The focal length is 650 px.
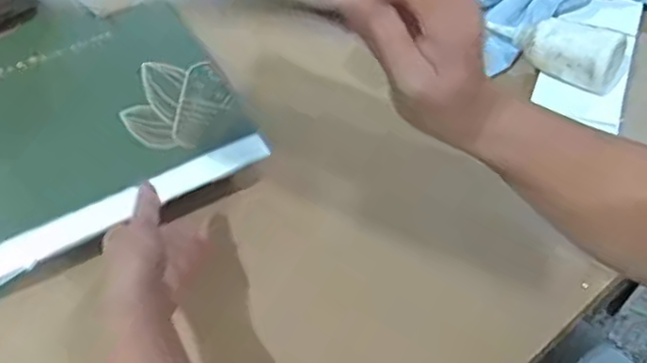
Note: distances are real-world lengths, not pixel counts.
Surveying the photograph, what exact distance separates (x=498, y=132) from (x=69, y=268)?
42.2 centimetres

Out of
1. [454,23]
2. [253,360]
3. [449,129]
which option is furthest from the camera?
[253,360]

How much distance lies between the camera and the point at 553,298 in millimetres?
588

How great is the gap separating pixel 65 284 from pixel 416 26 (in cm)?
42.8

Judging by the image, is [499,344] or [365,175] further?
[365,175]

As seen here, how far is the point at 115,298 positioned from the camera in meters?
0.462

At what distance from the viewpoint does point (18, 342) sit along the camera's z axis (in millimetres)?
580

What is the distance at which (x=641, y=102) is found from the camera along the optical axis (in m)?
0.688

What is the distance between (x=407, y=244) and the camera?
622 mm

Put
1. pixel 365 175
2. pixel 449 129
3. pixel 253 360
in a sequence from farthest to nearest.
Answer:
1. pixel 365 175
2. pixel 253 360
3. pixel 449 129

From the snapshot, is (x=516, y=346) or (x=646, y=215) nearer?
(x=646, y=215)

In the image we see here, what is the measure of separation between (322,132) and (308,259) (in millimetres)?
137

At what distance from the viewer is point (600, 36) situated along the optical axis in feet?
2.186

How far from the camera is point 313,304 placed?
60.9 centimetres

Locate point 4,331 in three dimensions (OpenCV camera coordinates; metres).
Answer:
(-0.286, 0.134, 0.588)

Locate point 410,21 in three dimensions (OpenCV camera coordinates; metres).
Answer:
(0.044, -0.081, 0.329)

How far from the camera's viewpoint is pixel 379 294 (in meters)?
0.618

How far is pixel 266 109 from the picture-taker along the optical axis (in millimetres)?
677

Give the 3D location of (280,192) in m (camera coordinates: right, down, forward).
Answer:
(-0.042, 0.011, 0.644)

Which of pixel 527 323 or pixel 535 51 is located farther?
pixel 535 51

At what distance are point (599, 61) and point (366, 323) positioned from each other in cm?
35.3

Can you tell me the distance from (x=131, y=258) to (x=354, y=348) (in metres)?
0.230
